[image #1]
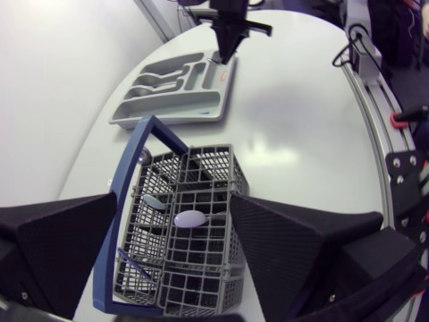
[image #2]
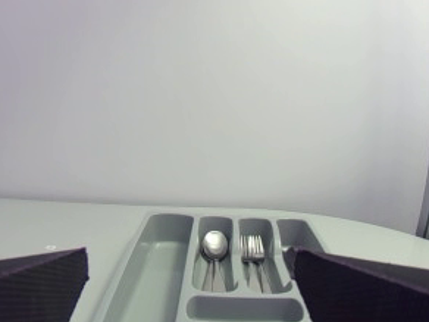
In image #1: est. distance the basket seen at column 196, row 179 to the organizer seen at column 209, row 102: 11.2 inches.
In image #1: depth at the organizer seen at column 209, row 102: 19.5 inches.
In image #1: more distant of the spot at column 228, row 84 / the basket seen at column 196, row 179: The spot at column 228, row 84.
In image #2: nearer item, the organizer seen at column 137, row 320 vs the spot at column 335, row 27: The organizer seen at column 137, row 320.
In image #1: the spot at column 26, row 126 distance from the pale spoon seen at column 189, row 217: 25.7 inches.
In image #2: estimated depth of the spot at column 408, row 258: 20.7 inches.
